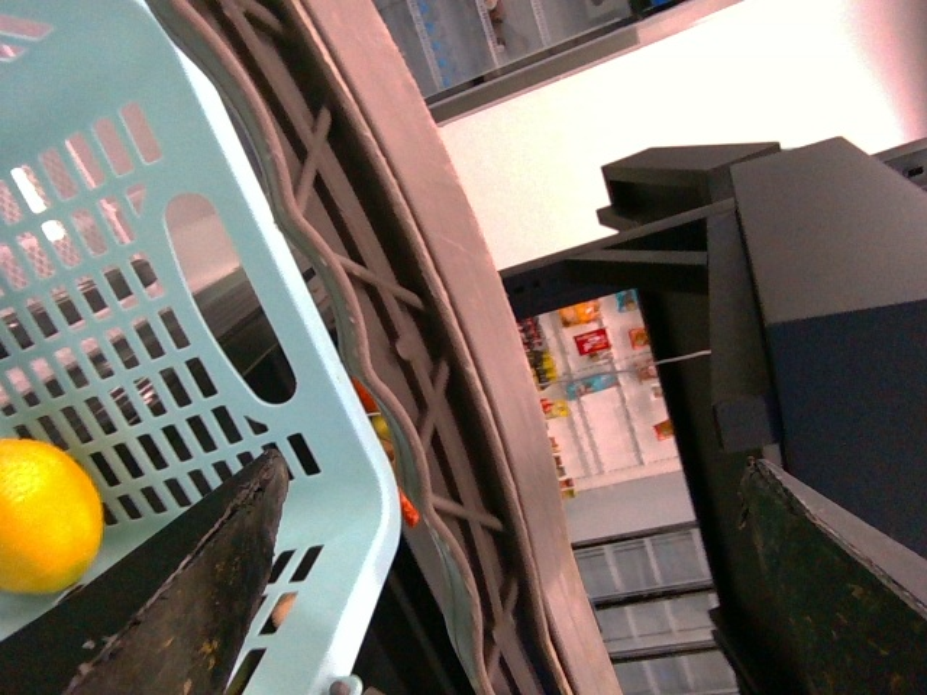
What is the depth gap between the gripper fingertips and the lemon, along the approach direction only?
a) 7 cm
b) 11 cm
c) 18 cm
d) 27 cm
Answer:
b) 11 cm
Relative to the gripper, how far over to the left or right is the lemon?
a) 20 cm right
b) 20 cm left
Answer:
b) 20 cm left
